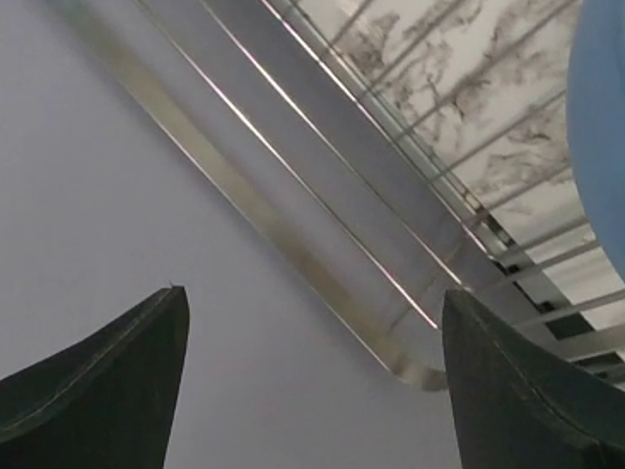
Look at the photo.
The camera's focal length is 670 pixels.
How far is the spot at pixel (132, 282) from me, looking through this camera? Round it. About 30cm.
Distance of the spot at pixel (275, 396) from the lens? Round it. About 31cm.
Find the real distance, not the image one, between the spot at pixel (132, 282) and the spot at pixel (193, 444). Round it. About 7cm.
